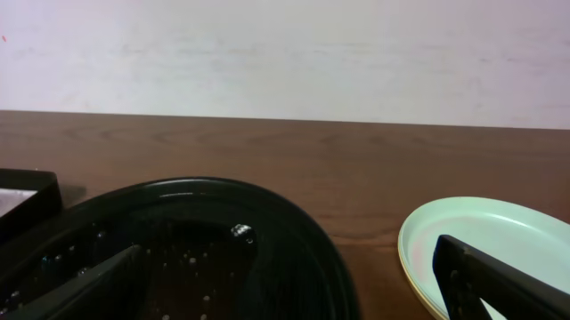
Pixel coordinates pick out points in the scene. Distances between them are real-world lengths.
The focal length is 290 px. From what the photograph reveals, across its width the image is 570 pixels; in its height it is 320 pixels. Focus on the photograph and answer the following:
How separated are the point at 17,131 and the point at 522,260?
0.85 m

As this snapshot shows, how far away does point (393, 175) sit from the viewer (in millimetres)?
423

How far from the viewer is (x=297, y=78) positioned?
560mm

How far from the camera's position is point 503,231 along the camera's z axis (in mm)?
315

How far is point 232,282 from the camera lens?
270 mm

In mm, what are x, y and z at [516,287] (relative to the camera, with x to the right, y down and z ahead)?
(51, 28, 62)

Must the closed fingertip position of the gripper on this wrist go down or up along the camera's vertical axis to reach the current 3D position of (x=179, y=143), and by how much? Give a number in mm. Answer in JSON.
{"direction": "up", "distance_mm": 62}

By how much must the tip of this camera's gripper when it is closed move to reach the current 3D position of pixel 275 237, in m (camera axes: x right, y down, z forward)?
(-0.007, 0.051, 0.221)

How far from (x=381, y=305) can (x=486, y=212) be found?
0.605ft

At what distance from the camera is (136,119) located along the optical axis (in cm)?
62.4

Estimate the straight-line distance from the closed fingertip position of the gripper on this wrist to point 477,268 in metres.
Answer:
0.06

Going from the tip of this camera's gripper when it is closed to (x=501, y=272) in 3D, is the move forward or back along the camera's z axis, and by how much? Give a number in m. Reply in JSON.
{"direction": "back", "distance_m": 0.027}

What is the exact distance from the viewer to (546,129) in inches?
21.38

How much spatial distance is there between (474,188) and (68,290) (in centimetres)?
45.1

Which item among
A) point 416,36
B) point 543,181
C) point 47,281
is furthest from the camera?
point 416,36

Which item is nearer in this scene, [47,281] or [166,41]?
[47,281]

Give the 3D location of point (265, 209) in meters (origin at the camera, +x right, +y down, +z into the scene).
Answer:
(-0.020, 0.061, 0.349)

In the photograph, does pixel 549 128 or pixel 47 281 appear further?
pixel 549 128

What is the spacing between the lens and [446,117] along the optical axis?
565 mm

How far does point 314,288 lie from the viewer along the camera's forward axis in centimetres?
26.2

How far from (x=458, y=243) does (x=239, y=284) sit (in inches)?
8.92

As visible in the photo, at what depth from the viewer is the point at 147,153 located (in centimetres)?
49.5

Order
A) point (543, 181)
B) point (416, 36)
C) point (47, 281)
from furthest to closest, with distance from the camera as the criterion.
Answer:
point (416, 36)
point (543, 181)
point (47, 281)

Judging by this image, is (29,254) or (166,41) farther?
(166,41)

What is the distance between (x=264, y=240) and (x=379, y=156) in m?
0.25

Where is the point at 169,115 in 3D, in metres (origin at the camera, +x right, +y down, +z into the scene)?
(-0.249, -0.097, 0.636)

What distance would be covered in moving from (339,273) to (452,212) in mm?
169
